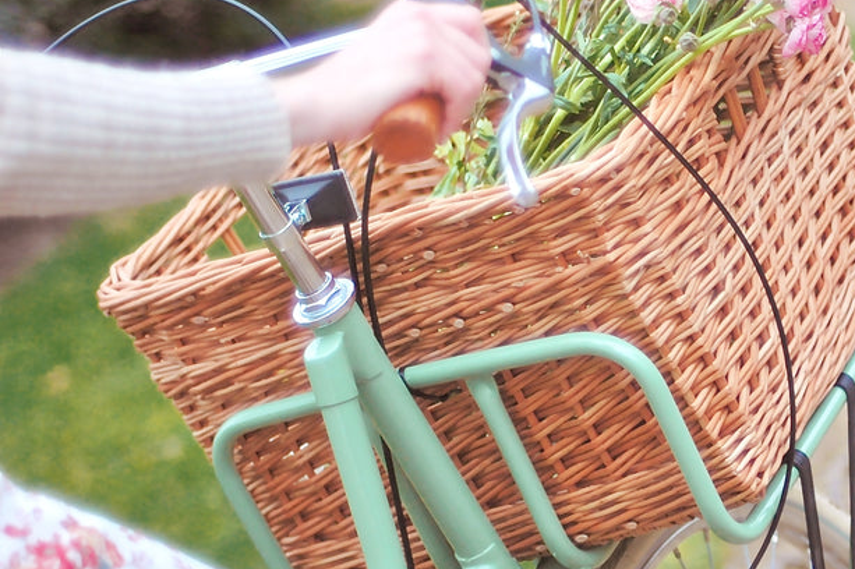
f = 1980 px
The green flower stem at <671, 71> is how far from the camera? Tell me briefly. Around 116.3 cm.
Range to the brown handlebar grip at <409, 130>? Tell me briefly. Maybe 94.0 cm.
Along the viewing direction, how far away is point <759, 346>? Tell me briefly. 119.7 cm.
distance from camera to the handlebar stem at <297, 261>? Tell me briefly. 110.1 cm.
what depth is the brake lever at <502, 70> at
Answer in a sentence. I'd estimate 100.7 cm.
